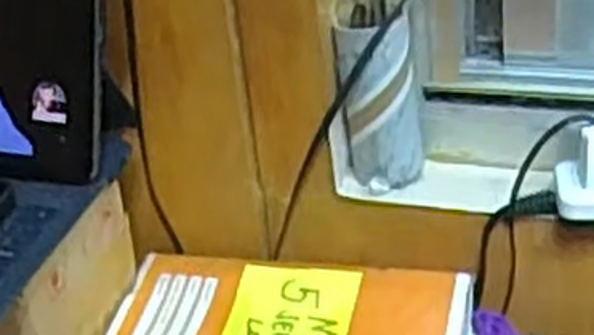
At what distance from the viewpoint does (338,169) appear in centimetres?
64.7

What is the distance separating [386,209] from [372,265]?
0.041m

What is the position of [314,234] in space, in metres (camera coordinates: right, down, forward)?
(0.011, 0.041, 0.675)

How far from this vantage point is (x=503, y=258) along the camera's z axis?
631 mm

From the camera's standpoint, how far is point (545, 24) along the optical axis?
0.638 meters

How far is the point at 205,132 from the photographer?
668 mm

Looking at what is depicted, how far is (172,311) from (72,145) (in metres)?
0.118

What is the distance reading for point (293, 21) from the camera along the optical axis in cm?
59.7

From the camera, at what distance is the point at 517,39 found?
649mm

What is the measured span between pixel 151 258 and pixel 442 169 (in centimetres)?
18.8

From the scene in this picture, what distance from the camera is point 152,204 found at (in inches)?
27.35

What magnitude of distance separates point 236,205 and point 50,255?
136 mm

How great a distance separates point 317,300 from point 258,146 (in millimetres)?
96

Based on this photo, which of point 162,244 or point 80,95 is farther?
point 162,244

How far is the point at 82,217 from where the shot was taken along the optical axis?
609mm

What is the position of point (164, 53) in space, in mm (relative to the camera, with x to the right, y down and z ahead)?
(-77, -66, 643)

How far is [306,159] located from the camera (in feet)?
2.111

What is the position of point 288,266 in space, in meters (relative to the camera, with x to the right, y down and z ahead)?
(-0.005, 0.061, 0.684)

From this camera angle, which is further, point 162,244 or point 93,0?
point 162,244

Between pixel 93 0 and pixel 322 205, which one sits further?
pixel 322 205

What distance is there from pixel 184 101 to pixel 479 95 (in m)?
0.176
